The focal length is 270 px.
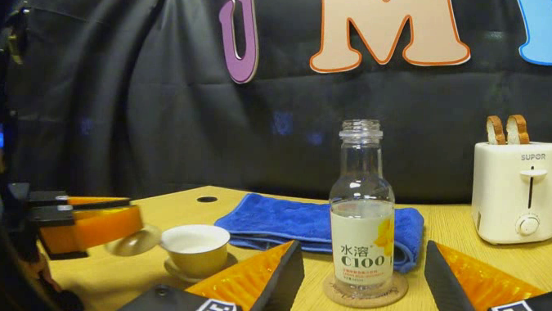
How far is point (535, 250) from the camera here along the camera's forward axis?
204 millimetres

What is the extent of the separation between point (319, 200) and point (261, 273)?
58.3 centimetres

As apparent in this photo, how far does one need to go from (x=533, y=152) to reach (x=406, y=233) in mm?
212

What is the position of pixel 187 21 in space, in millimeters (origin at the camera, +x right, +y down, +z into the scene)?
(-409, -565, 885)

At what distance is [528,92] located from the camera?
1.069ft

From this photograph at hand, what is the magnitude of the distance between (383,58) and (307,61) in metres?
0.191

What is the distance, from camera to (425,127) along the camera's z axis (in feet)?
1.557

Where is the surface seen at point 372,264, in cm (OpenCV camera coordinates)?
(8.3, 12.2, 22.0)

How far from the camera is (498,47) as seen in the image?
1.139 feet

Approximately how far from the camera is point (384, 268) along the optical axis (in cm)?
22.2

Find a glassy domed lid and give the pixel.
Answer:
(132, 239)

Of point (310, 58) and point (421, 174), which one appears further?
point (310, 58)

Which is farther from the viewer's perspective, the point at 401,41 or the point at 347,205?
the point at 401,41

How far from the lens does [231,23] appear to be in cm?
72.3

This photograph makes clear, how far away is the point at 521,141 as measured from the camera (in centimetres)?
27.2

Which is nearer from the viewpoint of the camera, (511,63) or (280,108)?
(511,63)

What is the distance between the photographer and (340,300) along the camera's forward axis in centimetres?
23.4

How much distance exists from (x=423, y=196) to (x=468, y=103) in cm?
26.4

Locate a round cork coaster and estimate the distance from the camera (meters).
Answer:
(366, 293), 0.228 meters
